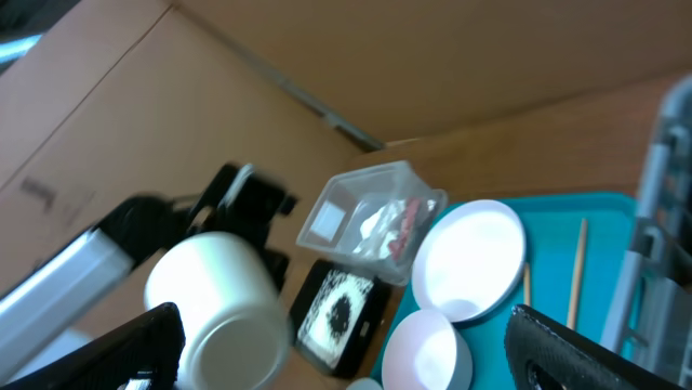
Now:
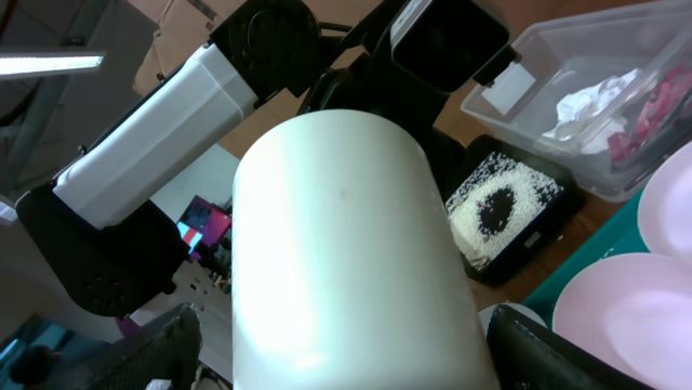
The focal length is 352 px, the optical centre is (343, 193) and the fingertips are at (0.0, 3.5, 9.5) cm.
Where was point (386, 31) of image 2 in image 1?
[222, 200]
